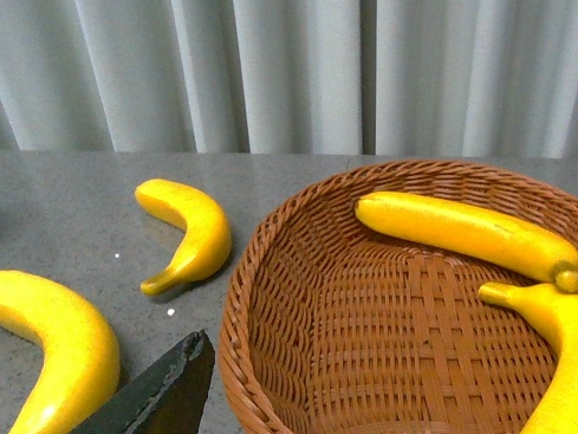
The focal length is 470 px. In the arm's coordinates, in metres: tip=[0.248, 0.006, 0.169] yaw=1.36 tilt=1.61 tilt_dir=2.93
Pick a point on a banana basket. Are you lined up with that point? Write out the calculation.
Banana basket: pixel (328, 348)
Going straight down, the gripper lands: below the picture
Gap right in the picture ≈ -0.027 m
Gap up in the picture ≈ 0.157 m
Picture right, in the arm's axes = (cos(yaw), sin(yaw)) = (cos(1.36), sin(1.36)) = (0.209, 0.978)
Picture up, in the arm's axes = (-sin(yaw), cos(yaw)) = (-0.978, 0.209)
Move = gap right × picture right + gap up × picture up = -0.027 × (0.209, 0.978) + 0.157 × (-0.978, 0.209) = (-0.159, 0.006) m
New position = tip + move = (0.248, 0.006) + (-0.159, 0.006) = (0.089, 0.012) m
Length of the move = √((-0.159)² + 0.006²) = 0.159 m
Lined up (within 0.02 m)? 0.159 ≥ 0.02, so no
